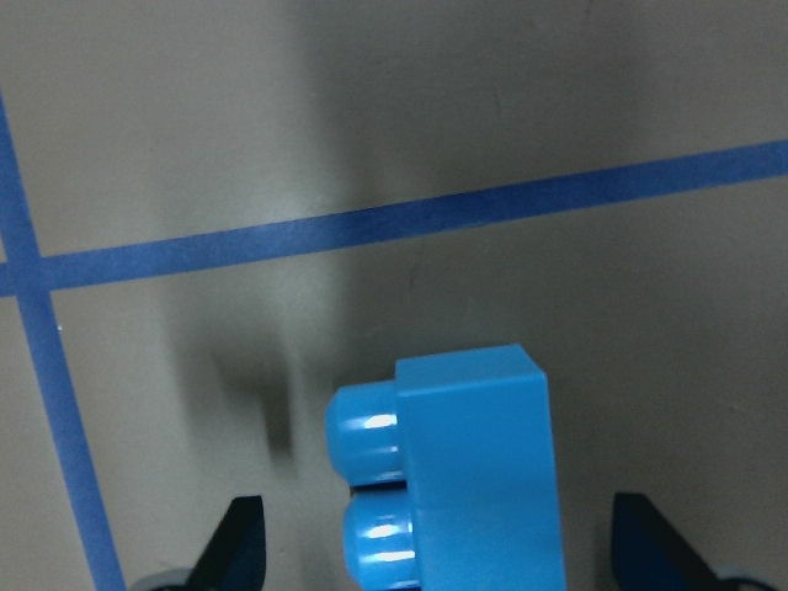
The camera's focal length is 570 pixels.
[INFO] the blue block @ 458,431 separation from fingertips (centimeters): 3
